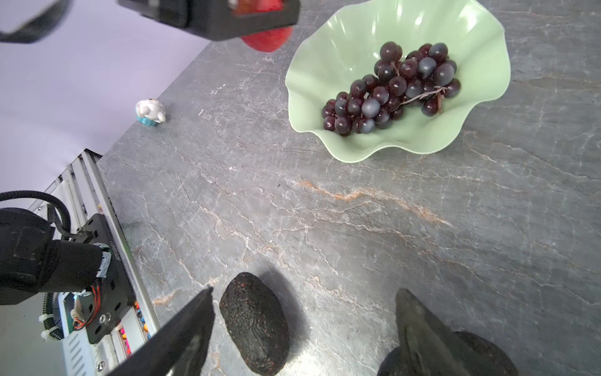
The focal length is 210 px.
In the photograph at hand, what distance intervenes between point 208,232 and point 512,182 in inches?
14.00

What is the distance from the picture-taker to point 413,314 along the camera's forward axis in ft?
0.259

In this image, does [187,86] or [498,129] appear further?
[187,86]

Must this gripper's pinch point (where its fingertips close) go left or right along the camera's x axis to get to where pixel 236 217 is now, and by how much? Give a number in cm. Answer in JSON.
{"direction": "left", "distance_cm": 9.1}

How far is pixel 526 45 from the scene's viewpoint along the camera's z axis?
0.823 feet

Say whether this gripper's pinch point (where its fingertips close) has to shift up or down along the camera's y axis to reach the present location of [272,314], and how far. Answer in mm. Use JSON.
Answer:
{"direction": "down", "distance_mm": 66}

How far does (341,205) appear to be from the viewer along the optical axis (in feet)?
0.817

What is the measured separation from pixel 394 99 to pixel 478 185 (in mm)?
117

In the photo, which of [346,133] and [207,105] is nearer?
[346,133]

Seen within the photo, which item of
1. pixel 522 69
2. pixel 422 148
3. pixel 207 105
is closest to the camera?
pixel 422 148

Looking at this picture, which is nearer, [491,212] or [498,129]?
[491,212]

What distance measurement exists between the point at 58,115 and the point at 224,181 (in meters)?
0.446

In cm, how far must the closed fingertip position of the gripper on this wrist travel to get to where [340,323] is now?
14.0

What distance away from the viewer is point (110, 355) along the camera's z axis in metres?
0.268

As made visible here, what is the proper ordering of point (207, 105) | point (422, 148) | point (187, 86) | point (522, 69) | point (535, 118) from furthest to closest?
point (187, 86) → point (207, 105) → point (522, 69) → point (535, 118) → point (422, 148)

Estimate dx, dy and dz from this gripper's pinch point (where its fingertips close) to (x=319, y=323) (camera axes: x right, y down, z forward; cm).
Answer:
(1.7, 8.2, 11.6)

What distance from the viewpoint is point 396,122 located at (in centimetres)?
25.9

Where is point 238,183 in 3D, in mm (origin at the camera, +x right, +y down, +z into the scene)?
(-97, 3, 313)

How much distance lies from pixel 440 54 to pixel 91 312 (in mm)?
525

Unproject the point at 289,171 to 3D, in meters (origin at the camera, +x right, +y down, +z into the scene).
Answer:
(-0.020, -0.012, 0.292)

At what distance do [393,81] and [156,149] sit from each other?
17.07 inches

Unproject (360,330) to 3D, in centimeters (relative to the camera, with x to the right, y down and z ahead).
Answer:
(5.3, 13.1, 19.7)

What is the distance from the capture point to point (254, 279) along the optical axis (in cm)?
21.5

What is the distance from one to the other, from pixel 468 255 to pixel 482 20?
0.721ft

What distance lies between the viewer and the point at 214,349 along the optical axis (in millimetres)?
233

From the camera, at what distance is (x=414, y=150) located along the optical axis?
18.3 cm

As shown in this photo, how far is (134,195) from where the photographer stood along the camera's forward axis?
0.381m
